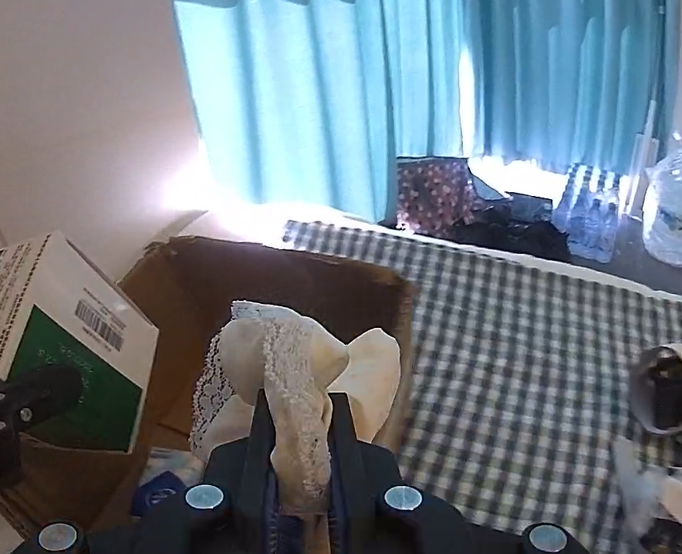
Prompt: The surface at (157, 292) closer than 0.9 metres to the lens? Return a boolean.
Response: True

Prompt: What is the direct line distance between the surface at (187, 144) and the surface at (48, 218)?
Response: ~0.235 metres

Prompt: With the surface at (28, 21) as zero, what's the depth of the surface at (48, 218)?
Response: ~0.095 metres

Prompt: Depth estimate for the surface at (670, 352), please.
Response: ~0.341 metres

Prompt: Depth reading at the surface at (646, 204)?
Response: ~1.556 metres

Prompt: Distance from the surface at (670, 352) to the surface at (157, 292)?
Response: ~0.452 metres

